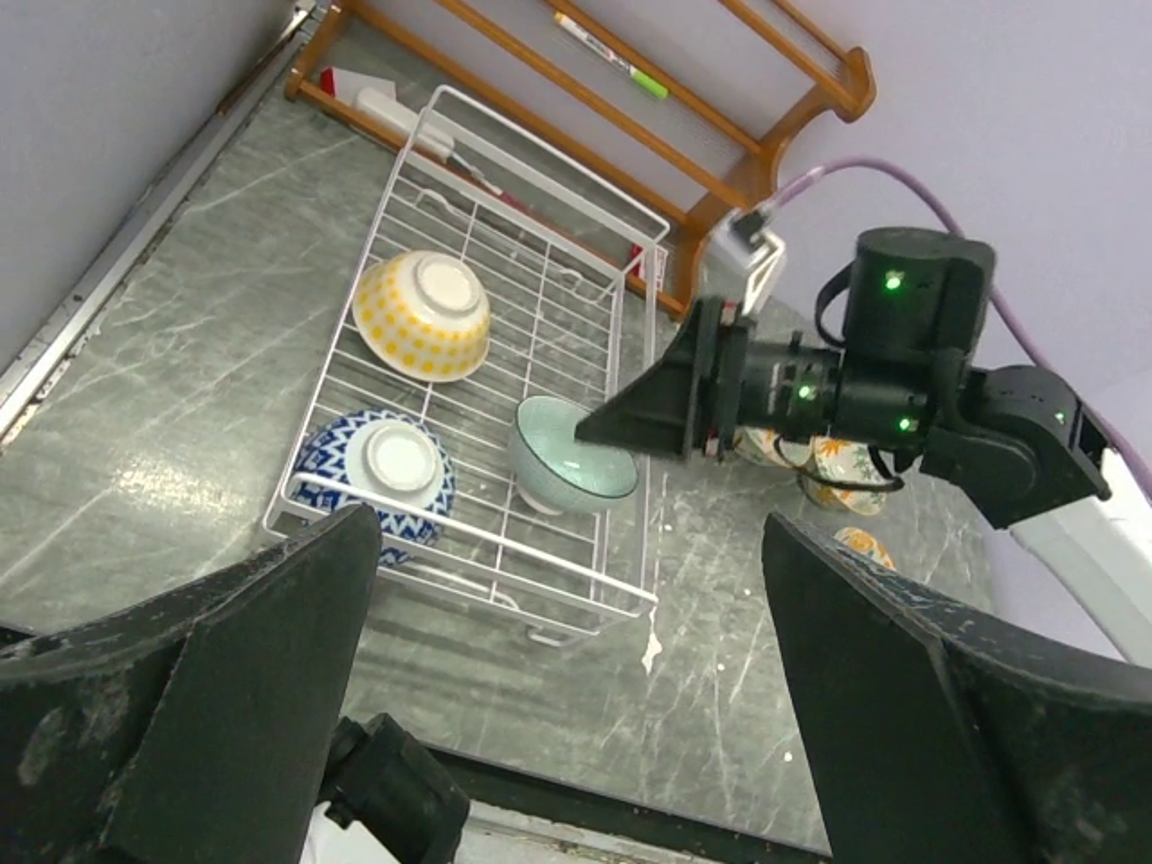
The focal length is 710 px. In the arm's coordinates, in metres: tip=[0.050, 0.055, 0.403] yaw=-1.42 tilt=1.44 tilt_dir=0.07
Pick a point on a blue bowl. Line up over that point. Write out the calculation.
Blue bowl: at (378, 450)
Where the gripper would land: (234, 741)
Gap right in the image ≈ 0.031 m
Gap up in the image ≈ 0.170 m
Image right, in the arm's axes = (cos(yaw), sin(yaw)) = (cos(-1.42), sin(-1.42)) = (0.150, -0.989)
Image up, in the arm's axes = (-sin(yaw), cos(yaw)) = (0.989, 0.150)
Move = gap right × image right + gap up × image up = 0.031 × (0.150, -0.989) + 0.170 × (0.989, 0.150) = (0.173, -0.005) m
Target = tip + move = (0.050, 0.055) + (0.173, -0.005) = (0.223, 0.050) m
Length of the move = √(0.173² + (-0.005)²) = 0.173 m
Lined up before the move (within 0.02 m)? 0.173 ≥ 0.02, so no
